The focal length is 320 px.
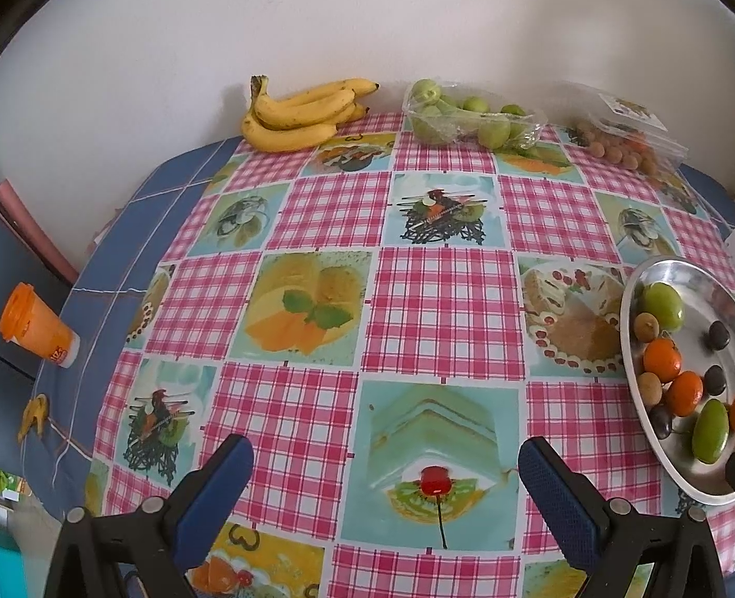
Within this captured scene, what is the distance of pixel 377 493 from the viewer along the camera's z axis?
0.18m

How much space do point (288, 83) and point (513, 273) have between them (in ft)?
1.58

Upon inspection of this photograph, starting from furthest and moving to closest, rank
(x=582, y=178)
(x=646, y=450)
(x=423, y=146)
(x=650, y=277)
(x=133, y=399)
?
(x=423, y=146), (x=582, y=178), (x=133, y=399), (x=650, y=277), (x=646, y=450)

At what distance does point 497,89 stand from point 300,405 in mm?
534

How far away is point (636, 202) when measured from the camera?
29.7cm

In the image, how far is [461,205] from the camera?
1.069 feet

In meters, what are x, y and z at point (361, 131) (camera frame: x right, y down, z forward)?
(-0.012, -0.269, 0.463)

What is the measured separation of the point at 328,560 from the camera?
159mm

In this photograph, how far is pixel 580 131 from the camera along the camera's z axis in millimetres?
388

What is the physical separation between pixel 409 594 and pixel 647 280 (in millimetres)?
322

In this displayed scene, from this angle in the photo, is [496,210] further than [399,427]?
Yes

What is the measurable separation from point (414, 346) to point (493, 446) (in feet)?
0.31

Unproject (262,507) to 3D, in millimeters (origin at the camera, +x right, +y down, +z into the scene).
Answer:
(-78, 147, 186)

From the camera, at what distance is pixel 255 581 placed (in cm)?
15.2

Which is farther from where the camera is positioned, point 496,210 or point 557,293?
point 496,210

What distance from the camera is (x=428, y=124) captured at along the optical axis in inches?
14.24

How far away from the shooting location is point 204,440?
0.22 meters

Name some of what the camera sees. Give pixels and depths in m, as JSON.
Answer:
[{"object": "bare counter", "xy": [324, 299], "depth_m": 0.283}]
